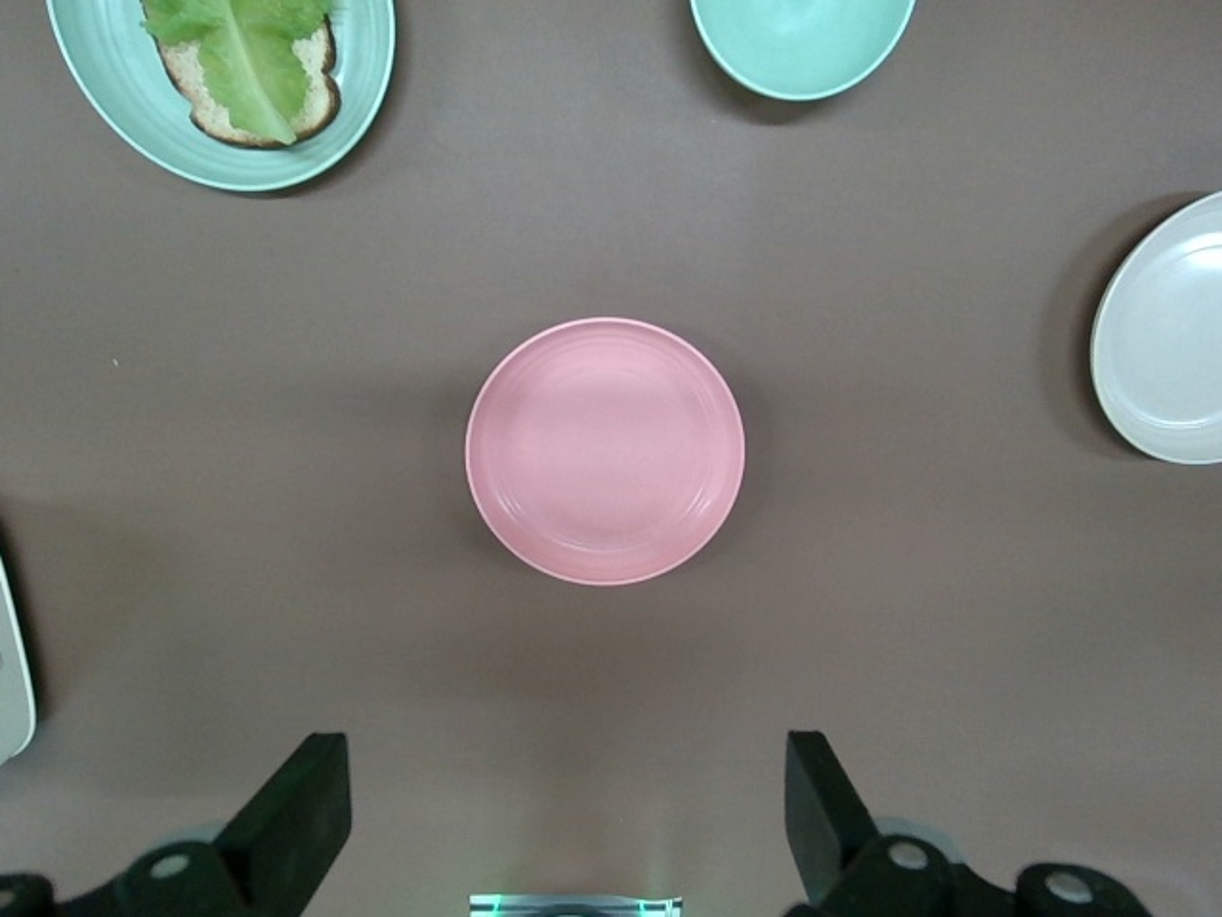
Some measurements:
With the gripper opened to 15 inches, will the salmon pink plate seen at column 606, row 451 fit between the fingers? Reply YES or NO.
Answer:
YES
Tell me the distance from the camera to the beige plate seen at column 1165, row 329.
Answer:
21.0 inches
